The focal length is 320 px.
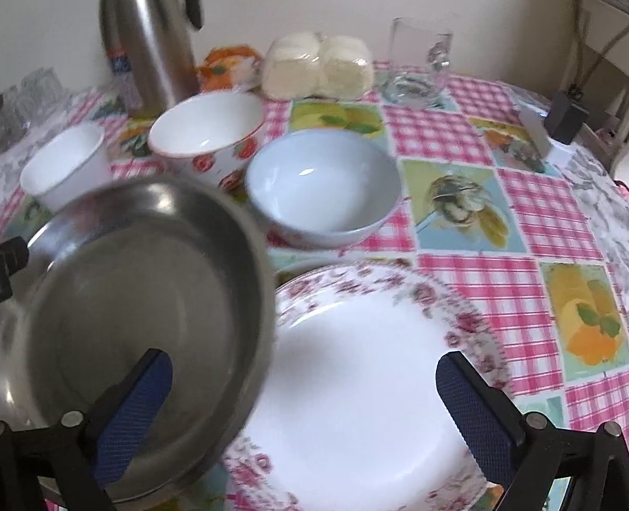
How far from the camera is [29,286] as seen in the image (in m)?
0.178

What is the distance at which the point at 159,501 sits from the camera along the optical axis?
0.317ft

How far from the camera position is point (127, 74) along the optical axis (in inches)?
12.65

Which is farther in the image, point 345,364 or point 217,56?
point 217,56

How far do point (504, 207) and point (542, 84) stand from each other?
0.488 m

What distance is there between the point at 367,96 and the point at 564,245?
0.313 metres

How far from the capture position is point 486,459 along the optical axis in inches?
2.61

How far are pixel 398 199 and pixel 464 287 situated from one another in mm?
90

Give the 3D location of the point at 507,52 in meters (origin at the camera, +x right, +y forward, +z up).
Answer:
(0.387, 0.449, 0.402)

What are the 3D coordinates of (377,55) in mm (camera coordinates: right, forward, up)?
(120, 495, 367)

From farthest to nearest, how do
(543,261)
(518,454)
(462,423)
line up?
(543,261), (462,423), (518,454)

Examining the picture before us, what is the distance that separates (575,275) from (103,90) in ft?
2.604

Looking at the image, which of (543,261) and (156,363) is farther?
(543,261)

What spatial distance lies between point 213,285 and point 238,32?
49.8cm

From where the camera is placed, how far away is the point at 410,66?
345mm

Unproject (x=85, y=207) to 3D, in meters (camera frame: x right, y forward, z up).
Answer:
(-0.180, 0.203, 0.038)

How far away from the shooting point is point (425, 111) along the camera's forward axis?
0.386 metres

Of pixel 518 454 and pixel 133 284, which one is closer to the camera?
pixel 518 454

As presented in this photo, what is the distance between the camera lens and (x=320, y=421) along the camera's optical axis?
17.3 cm

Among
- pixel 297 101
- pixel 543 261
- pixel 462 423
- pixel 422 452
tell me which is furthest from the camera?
pixel 297 101

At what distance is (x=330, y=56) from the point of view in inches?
13.35

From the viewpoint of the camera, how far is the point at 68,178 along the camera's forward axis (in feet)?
0.750

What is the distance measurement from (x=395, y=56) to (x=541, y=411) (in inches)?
16.70
